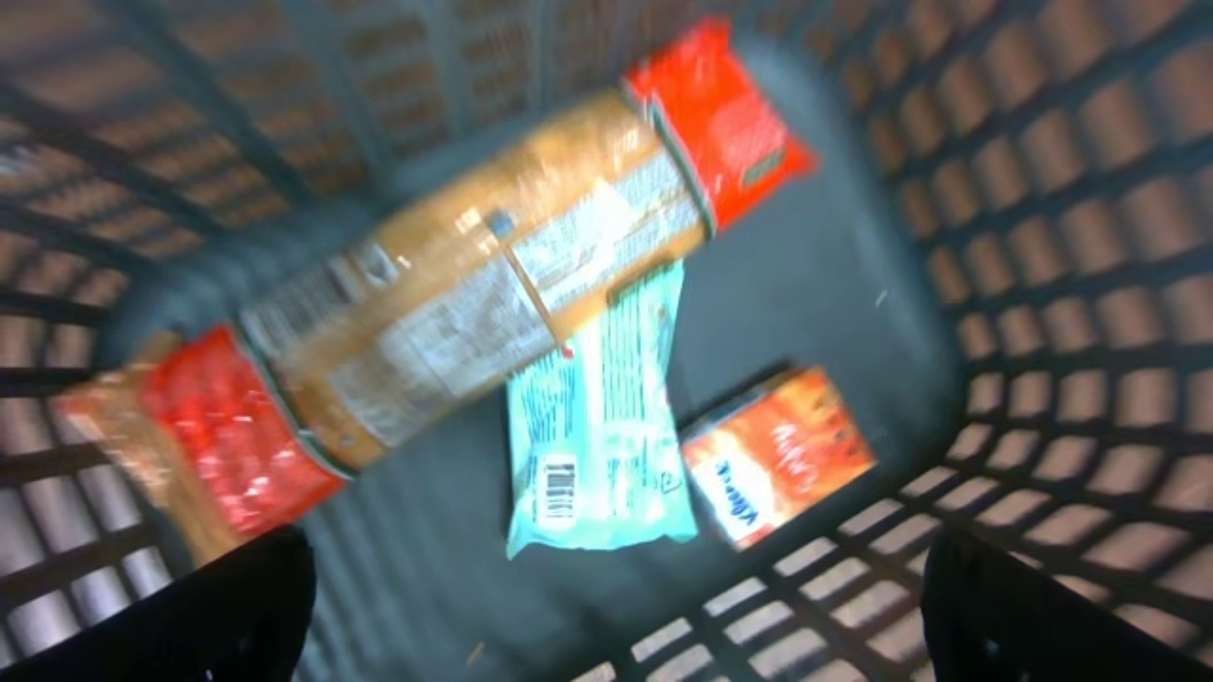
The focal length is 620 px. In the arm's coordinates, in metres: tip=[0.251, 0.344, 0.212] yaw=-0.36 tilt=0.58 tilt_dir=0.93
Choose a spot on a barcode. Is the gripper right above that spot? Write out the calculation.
Barcode: pixel (558, 476)
Spot straight below the gripper: (535, 462)
Error right in the image ≈ 0.010 m
Error up in the image ≈ -0.006 m
Image right, in the arm's axes = (cos(yaw), sin(yaw)) = (cos(-0.36), sin(-0.36)) = (0.936, -0.352)
Image up, in the arm's axes = (-sin(yaw), cos(yaw)) = (0.352, 0.936)
Move = error right × image right + error up × image up = 0.010 × (0.936, -0.352) + (-0.006) × (0.352, 0.936) = (0.007, -0.009) m
New position = tip + move = (0.251, 0.344) + (0.007, -0.009) = (0.258, 0.335) m
Length of the move = √(0.007² + (-0.009)²) = 0.011 m
Lined up (within 0.02 m)? 0.011 < 0.02, so yes
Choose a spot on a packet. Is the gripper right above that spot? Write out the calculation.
Packet: pixel (596, 461)
Spot straight below the gripper: (535, 462)
Error right in the image ≈ 0.025 m
Error up in the image ≈ 0.001 m
Image right, in the arm's axes = (cos(yaw), sin(yaw)) = (cos(-0.36), sin(-0.36)) = (0.936, -0.352)
Image up, in the arm's axes = (-sin(yaw), cos(yaw)) = (0.352, 0.936)
Move = error right × image right + error up × image up = 0.025 × (0.936, -0.352) + 0.001 × (0.352, 0.936) = (0.024, -0.008) m
New position = tip + move = (0.251, 0.344) + (0.024, -0.008) = (0.275, 0.336) m
Length of the move = √(0.024² + (-0.008)²) = 0.025 m
Lined up (within 0.02 m)? 0.025 ≥ 0.02, so no
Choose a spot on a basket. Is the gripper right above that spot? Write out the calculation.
Basket: pixel (978, 268)
Spot straight below the gripper: (535, 462)
Error right in the image ≈ 0.195 m
Error up in the image ≈ 0.087 m
Image right, in the arm's axes = (cos(yaw), sin(yaw)) = (cos(-0.36), sin(-0.36)) = (0.936, -0.352)
Image up, in the arm's axes = (-sin(yaw), cos(yaw)) = (0.352, 0.936)
Move = error right × image right + error up × image up = 0.195 × (0.936, -0.352) + 0.087 × (0.352, 0.936) = (0.213, 0.013) m
New position = tip + move = (0.251, 0.344) + (0.213, 0.013) = (0.464, 0.357) m
Length of the move = √(0.213² + 0.013²) = 0.213 m
Lined up (within 0.02 m)? 0.213 ≥ 0.02, so no
